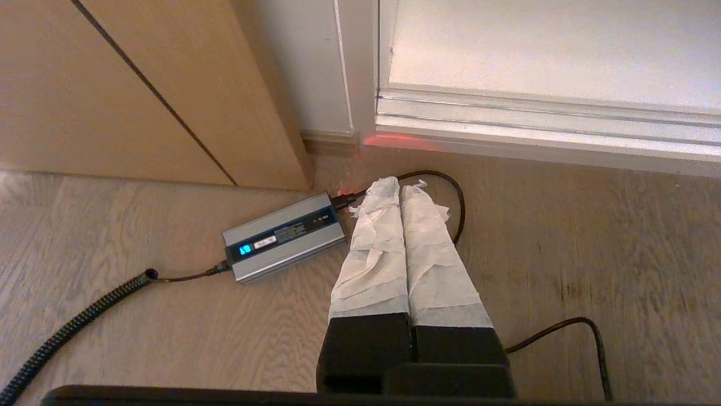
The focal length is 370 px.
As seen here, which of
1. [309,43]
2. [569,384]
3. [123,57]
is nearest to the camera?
[123,57]

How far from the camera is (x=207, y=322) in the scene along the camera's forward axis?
0.71 meters

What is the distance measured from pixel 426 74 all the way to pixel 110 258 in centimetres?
77.8

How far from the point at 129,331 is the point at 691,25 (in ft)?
4.46

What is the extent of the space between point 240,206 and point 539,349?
655 millimetres

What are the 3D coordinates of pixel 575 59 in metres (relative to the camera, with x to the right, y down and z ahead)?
(0.471, -0.325, 0.792)

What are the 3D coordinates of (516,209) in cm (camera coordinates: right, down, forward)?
(32.8, 0.3, 76.5)

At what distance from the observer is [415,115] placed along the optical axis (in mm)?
772

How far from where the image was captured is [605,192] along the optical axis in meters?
0.77

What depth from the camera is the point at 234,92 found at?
475mm

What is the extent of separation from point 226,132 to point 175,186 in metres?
0.32

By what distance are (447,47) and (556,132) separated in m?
0.30

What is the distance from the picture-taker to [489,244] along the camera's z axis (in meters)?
0.74

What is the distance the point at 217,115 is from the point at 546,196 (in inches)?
25.94

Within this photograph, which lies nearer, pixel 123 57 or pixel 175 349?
pixel 123 57

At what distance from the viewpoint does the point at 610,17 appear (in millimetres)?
828

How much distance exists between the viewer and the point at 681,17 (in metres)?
0.82

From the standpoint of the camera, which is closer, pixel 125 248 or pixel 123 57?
pixel 123 57

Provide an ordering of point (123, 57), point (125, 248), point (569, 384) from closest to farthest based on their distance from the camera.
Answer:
1. point (123, 57)
2. point (569, 384)
3. point (125, 248)

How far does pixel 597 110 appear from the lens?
755mm

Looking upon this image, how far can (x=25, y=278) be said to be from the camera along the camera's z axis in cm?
75.6

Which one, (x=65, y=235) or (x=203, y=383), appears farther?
(x=65, y=235)

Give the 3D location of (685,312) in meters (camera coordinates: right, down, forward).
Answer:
(0.613, 0.196, 0.681)
